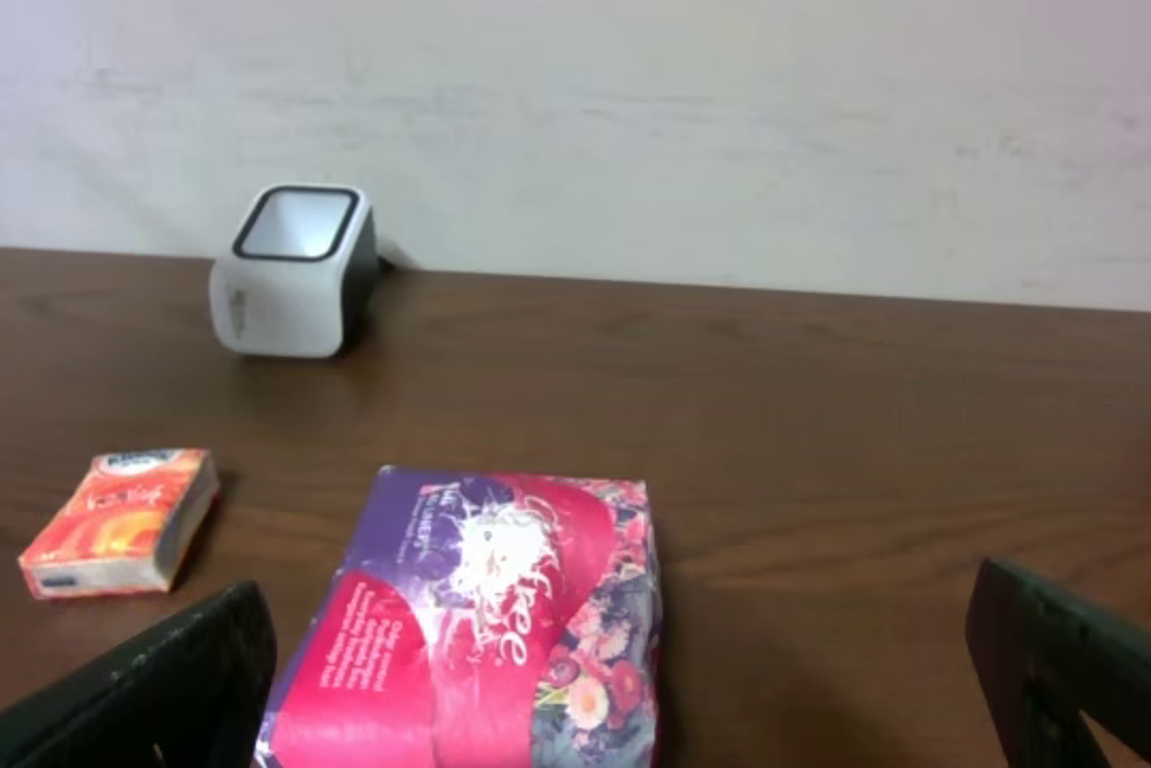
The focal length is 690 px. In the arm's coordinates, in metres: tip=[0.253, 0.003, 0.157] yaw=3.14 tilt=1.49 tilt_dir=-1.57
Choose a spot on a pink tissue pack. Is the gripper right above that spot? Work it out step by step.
Pink tissue pack: pixel (476, 660)
Spot straight below the gripper: below the picture
Gap right in the picture ≈ -0.036 m
Gap up in the picture ≈ 0.078 m
Picture right, in the arm's axes = (cos(yaw), sin(yaw)) = (cos(3.14), sin(3.14)) = (-1.000, 0.002)
Picture up, in the arm's axes = (-sin(yaw), cos(yaw)) = (-0.002, -1.000)
Move = gap right × picture right + gap up × picture up = -0.036 × (-1.000, 0.002) + 0.078 × (-0.002, -1.000) = (0.036, -0.078) m
Goal = tip + move = (0.253, 0.003) + (0.036, -0.078) = (0.289, -0.075) m
Distance to move = √(0.036² + (-0.078)²) = 0.086 m
Lined up (within 0.02 m)? 0.086 ≥ 0.02, so no
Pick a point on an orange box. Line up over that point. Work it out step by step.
Orange box: pixel (107, 551)
Spot straight below the gripper: below the picture
Gap right in the picture ≈ -0.198 m
Gap up in the picture ≈ 0.142 m
Picture right, in the arm's axes = (cos(yaw), sin(yaw)) = (cos(3.14), sin(3.14)) = (-1.000, 0.002)
Picture up, in the arm's axes = (-sin(yaw), cos(yaw)) = (-0.002, -1.000)
Move = gap right × picture right + gap up × picture up = -0.198 × (-1.000, 0.002) + 0.142 × (-0.002, -1.000) = (0.198, -0.142) m
Goal = tip + move = (0.253, 0.003) + (0.198, -0.142) = (0.451, -0.139) m
Distance to move = √(0.198² + (-0.142)²) = 0.244 m
Lined up before moving (within 0.02 m)? 0.244 ≥ 0.02, so no
